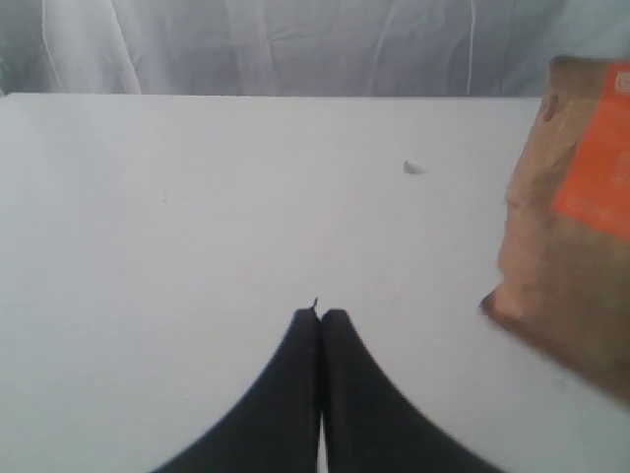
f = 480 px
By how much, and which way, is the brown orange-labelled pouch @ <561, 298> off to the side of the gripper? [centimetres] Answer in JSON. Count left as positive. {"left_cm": -14.7}
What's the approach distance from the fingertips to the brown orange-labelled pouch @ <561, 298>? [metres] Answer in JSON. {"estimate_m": 0.156}
